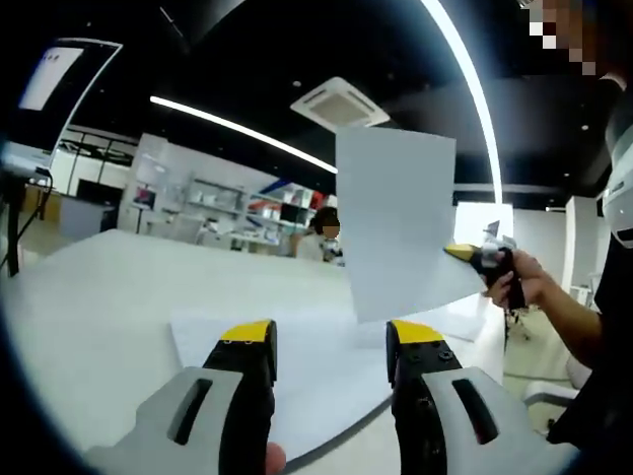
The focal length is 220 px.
range to the surface at column 301, row 405	11.9 centimetres
the surface at column 301, row 405 to the surface at column 221, row 351 straight line	8.6 centimetres
the surface at column 470, row 135–the surface at column 243, row 220 distance	516.2 centimetres
